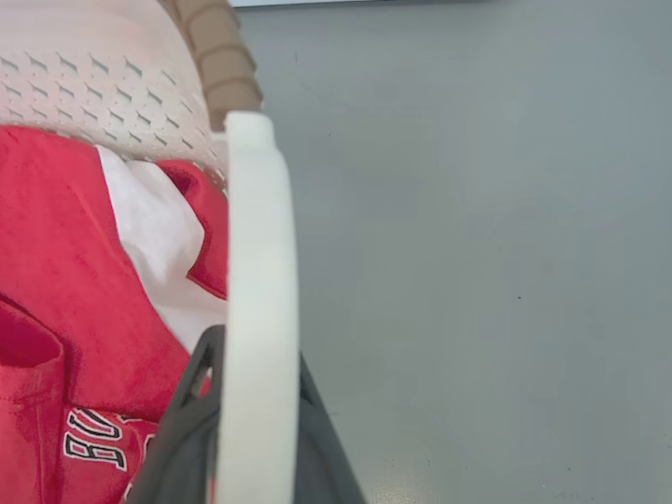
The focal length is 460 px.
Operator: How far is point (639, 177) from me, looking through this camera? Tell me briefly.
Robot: Roughly 14.7 inches from the viewpoint.
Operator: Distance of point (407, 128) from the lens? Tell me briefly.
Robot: Point (407, 128) sits about 15.1 inches away.
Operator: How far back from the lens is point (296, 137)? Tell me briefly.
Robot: It's 15.1 inches away.
